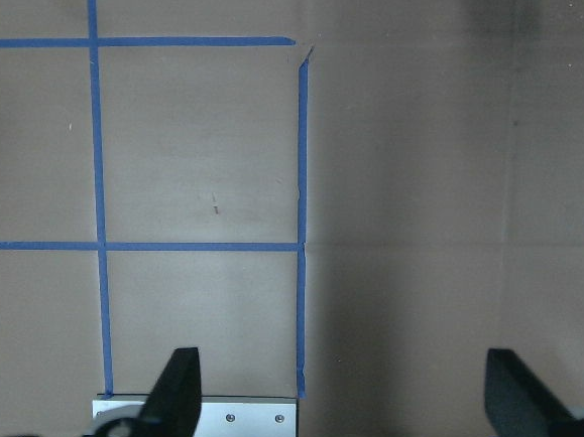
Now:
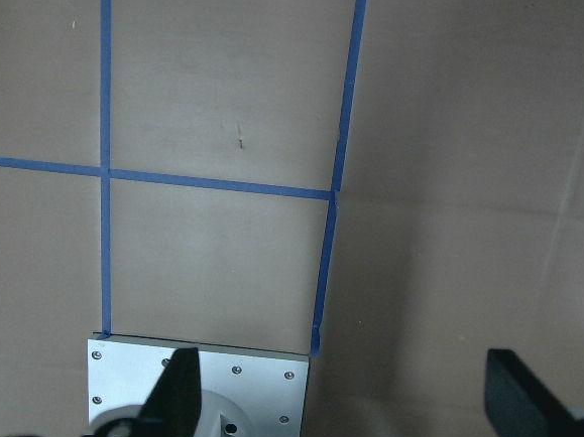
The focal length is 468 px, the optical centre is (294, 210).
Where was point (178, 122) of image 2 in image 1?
[161, 197]
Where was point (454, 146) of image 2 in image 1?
[399, 194]
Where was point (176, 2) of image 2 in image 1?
[153, 100]
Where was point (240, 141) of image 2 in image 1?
[215, 207]
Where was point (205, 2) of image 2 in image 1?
[176, 98]
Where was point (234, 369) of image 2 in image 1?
[228, 417]
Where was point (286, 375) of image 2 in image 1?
[277, 418]
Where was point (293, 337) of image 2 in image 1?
[279, 382]
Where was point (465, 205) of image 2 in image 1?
[417, 244]
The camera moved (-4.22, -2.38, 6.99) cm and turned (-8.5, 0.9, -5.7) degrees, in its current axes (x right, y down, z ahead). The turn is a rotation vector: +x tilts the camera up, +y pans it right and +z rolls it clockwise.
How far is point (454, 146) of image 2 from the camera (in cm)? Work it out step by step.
In image 1: (399, 194)
Lens distortion: small
Corrected for the turn = (399, 194) rotated by (8.5, -0.9, 5.7) degrees = (397, 134)
Shift in x = 397 - 454 = -57 px
Pixels from centre = 397 - 294 = 103 px
Depth = (focal length * move right - pixels from centre * move ahead) / shift = (468 * (-4.22) - 103 * 6.99) / (-57) = (-1974.96 - 719.97) / (-57) = -2694.93 / (-57) = 47.3 cm
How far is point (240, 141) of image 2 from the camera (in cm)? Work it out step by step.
In image 1: (215, 207)
Lens distortion: small
Corrected for the turn = (215, 207) rotated by (8.5, -0.9, 5.7) degrees = (211, 129)
Shift in x = 211 - 240 = -29 px
Pixels from centre = 211 - 294 = -83 px
Depth = (focal length * move right - pixels from centre * move ahead) / shift = (468 * (-4.22) - (-83) * 6.99) / (-29) = (-1974.96 - (-580.17)) / (-29) = -1394.79 / (-29) = 48.1 cm
